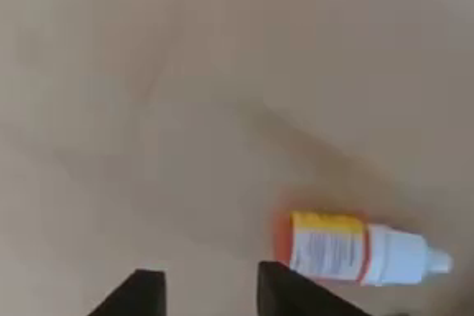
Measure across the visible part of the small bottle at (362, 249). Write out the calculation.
Actual size ≈ 1.7 cm
Opposite edges: (360, 282), (365, 223)
Size in pixels = √((365 − 360)² + (282 − 223)²) = 59 px
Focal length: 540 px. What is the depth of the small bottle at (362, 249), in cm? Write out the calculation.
Depth = focal length × actual size ÷ size in pixels = 540 × 1.7 ÷ 59 = 15.6 cm
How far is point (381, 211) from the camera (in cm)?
15.0
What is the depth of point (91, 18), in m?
0.14
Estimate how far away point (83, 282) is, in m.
0.18
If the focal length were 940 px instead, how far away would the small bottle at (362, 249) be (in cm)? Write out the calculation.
Depth = focal length × actual size ÷ size in pixels = 940 × 1.7 ÷ 59 = 27.1 cm
